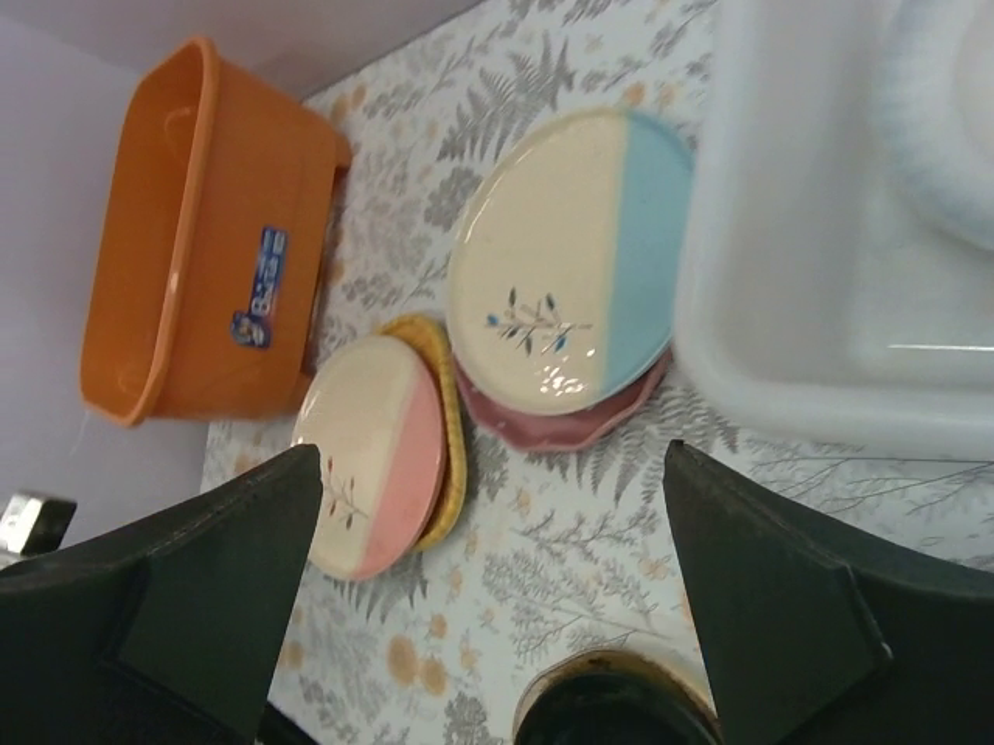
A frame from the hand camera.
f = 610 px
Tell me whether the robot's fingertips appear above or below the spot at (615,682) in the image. above
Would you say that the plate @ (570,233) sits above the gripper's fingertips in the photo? yes
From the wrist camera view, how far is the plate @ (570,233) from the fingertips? 0.286 metres
